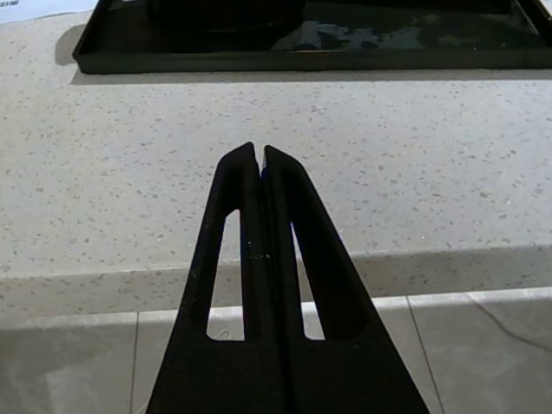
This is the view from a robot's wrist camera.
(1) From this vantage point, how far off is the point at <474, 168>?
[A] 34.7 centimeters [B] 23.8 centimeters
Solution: A
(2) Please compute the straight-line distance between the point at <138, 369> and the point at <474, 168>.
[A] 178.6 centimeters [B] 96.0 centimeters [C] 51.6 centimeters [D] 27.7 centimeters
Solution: B
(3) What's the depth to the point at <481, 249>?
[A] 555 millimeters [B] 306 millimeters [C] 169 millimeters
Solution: B
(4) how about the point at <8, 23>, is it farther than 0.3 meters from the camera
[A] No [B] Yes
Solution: B
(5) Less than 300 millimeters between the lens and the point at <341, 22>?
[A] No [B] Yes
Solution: A
